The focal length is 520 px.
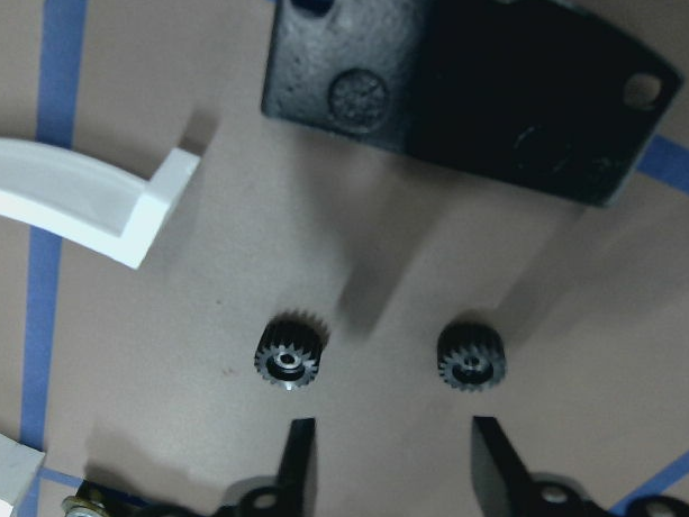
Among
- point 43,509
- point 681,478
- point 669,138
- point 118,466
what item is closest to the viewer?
point 669,138

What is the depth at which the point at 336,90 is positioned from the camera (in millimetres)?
119

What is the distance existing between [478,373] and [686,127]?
0.304 feet

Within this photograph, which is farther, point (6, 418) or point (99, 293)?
point (6, 418)

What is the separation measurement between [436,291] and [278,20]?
91 mm

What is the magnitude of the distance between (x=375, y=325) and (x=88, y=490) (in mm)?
169

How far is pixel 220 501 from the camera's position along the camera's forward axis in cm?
24.6

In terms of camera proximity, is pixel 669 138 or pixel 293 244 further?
pixel 293 244

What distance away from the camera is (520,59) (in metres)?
0.112

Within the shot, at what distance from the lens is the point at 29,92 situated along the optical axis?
13.8 cm

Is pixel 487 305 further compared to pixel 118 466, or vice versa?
pixel 118 466

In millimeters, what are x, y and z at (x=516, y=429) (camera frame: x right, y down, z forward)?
(66, 65, 197)

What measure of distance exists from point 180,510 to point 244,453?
118 mm

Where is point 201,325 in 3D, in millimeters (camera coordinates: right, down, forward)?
(-49, 23, 181)

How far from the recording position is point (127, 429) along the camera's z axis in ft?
0.723

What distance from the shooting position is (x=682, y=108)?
0.410ft

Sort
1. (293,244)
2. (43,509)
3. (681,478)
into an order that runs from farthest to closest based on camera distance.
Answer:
(43,509) → (681,478) → (293,244)

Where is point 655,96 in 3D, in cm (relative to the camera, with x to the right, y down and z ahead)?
(7.1, -3.7, 11.7)

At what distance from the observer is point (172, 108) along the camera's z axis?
13.7 centimetres

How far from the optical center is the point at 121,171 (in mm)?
145

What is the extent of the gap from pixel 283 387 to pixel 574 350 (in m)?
0.098

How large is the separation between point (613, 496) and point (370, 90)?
20.0cm

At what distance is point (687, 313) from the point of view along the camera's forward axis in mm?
159
